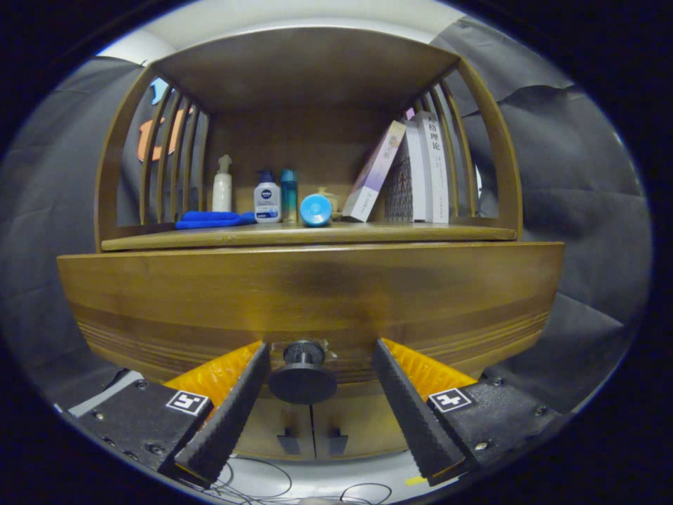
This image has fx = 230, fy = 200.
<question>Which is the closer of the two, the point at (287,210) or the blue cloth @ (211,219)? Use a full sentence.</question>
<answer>Between the point at (287,210) and the blue cloth @ (211,219), the one that comes first in depth is the blue cloth @ (211,219).</answer>
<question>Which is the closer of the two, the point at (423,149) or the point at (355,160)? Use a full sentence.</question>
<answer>Between the point at (423,149) and the point at (355,160), the one that comes first in depth is the point at (423,149).</answer>
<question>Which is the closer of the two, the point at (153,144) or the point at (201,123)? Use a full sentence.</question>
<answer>Between the point at (153,144) and the point at (201,123), the one that comes first in depth is the point at (153,144).</answer>
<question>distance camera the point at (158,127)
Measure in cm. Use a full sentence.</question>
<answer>The range from the camera to the point at (158,127) is 22.8 centimeters.</answer>
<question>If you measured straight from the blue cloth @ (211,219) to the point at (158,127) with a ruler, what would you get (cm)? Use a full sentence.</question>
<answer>Going straight from the blue cloth @ (211,219) to the point at (158,127) covers 24.4 centimeters.</answer>
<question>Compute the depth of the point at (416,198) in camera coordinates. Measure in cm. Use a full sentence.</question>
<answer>From the viewpoint of this photo, the point at (416,198) is 39.1 centimeters away.</answer>
